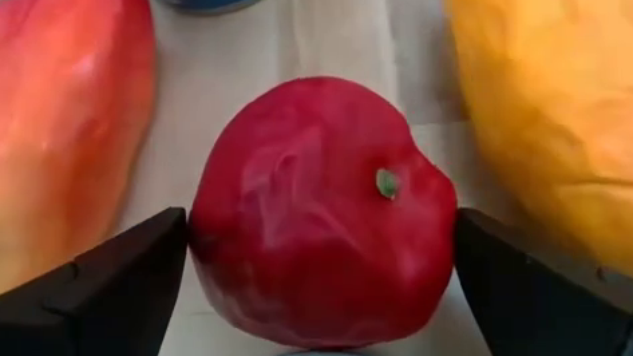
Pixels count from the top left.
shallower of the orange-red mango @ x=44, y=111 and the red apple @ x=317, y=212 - the red apple
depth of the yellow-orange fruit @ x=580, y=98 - 10 cm
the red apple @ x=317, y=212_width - 6 cm
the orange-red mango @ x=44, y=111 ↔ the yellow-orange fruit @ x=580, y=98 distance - 14 cm
